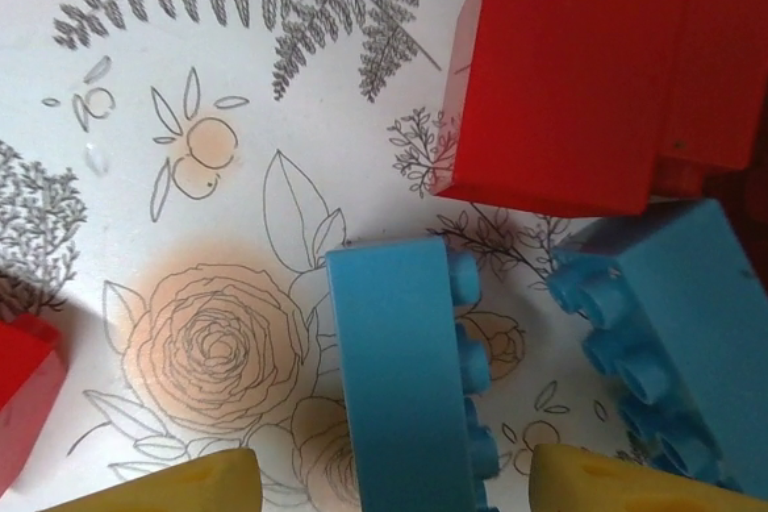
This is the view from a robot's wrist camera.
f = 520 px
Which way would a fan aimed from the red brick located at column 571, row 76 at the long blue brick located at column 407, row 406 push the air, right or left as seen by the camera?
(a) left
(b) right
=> a
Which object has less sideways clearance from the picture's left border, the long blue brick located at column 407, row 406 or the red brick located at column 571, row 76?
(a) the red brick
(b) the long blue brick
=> b
